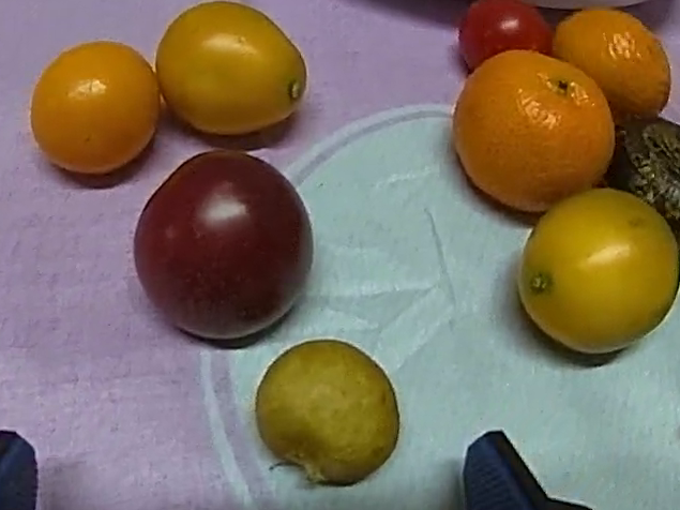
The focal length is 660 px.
[request] Which object has less sideways clearance from the picture's right border, the red tomato at 500,25 or the yellow-green fruit at 328,416?
[reply] The red tomato
[request] If fog creeps into the image from the top edge, which of the red tomato at 500,25 or the yellow fruit at 601,261 is swallowed first?
[reply] The red tomato
[request] Were the yellow-green fruit at 328,416 and the red tomato at 500,25 swapped, would the camera then see the yellow-green fruit at 328,416 to the right or left of the red tomato at 500,25?
[reply] Right
[request] With two side-by-side cameras at this spot, which would have the smaller pixel offset between views: the yellow fruit at 601,261 or the red tomato at 500,25?
[reply] The red tomato
[request] First claim: the red tomato at 500,25 is closer to the camera than the yellow-green fruit at 328,416. Second claim: the yellow-green fruit at 328,416 is closer to the camera than the red tomato at 500,25. Which should be accepted, the first claim or the second claim?
[reply] The second claim
